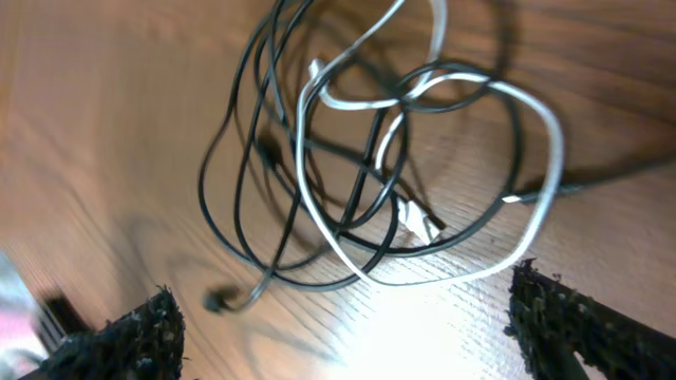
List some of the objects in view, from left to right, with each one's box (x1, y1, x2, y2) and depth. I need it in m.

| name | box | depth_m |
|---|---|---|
| black cable | [198, 0, 524, 311] | 0.273 |
| white cable | [296, 49, 564, 287] | 0.170 |

